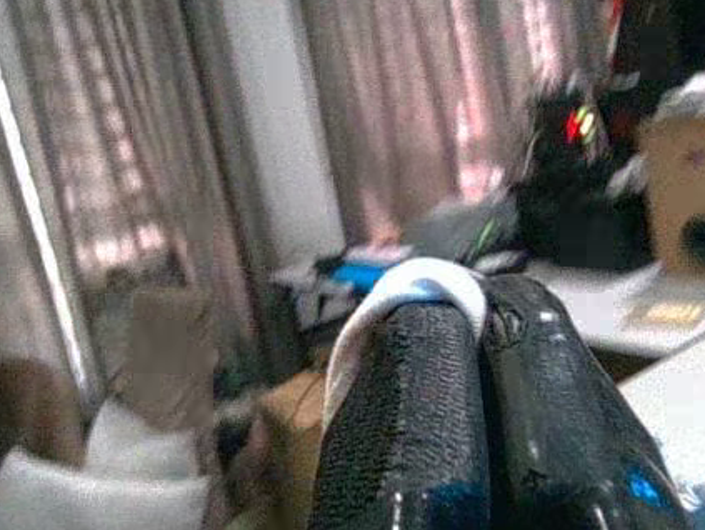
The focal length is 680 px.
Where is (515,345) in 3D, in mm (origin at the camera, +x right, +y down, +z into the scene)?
(18, 9, 74)

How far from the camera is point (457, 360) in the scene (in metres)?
0.071

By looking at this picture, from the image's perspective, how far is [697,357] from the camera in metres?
0.931

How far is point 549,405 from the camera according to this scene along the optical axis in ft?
0.214

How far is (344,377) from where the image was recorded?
7.9cm

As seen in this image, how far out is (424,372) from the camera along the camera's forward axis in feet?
0.227

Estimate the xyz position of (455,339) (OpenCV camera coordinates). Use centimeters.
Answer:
(1.2, 0.8, 7.5)

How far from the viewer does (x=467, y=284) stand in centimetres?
8.4

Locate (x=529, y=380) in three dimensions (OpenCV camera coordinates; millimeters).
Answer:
(18, 12, 69)

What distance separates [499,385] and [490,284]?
0.019 m

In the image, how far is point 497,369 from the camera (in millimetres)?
73

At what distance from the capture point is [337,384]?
0.080m

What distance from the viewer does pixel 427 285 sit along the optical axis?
8.3cm
